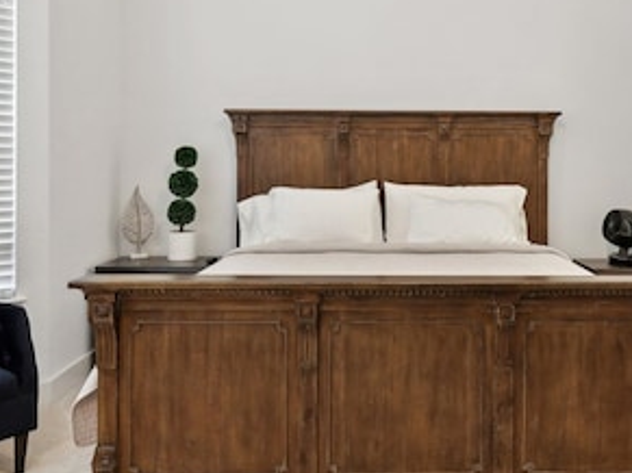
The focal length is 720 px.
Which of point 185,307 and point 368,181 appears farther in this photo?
point 368,181

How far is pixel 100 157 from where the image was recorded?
174 inches

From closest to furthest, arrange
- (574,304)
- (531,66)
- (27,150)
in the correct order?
(574,304) → (27,150) → (531,66)

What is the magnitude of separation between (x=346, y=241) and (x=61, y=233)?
1508mm

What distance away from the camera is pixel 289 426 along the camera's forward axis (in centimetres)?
237

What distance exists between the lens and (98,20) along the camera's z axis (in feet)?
14.2

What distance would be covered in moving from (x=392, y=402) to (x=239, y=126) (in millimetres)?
2633

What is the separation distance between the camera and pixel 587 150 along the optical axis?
4.48 meters

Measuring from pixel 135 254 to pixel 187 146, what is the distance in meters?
0.75

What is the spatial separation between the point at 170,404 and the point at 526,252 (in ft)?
7.53

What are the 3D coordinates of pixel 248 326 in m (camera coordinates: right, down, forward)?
(-0.21, 0.28, 2.37)

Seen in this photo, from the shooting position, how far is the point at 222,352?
2.38m

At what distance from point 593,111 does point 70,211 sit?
10.5ft

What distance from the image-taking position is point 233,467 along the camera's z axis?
2.40 meters

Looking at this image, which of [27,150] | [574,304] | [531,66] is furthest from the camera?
[531,66]

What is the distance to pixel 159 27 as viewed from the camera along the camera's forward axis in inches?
184

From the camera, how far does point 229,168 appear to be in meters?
4.71

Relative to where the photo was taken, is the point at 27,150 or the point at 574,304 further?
the point at 27,150

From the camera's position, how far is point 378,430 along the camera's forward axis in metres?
2.36

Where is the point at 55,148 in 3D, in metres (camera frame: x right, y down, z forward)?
(-1.33, -0.47, 3.87)

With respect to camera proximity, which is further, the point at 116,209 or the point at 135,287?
the point at 116,209

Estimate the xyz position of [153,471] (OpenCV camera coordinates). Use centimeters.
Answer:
(-51, 74, 241)

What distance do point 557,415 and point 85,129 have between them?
3068mm
